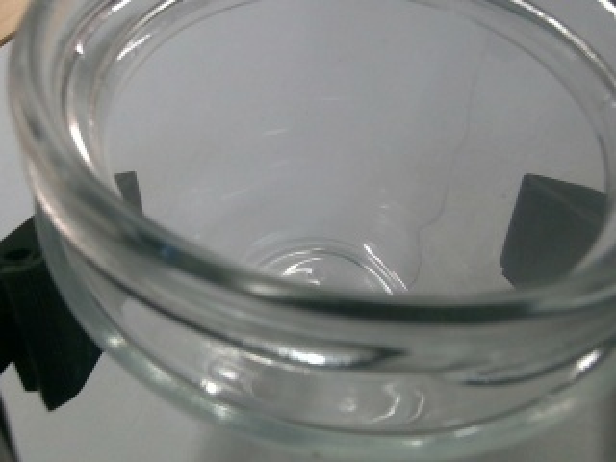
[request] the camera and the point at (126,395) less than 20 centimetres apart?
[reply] Yes
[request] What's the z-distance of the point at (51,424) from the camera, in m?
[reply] 0.15
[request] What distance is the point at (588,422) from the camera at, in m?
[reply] 0.16
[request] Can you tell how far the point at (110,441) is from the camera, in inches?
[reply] 6
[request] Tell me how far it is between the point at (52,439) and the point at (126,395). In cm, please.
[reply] 3
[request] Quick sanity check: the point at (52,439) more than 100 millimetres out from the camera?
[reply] Yes
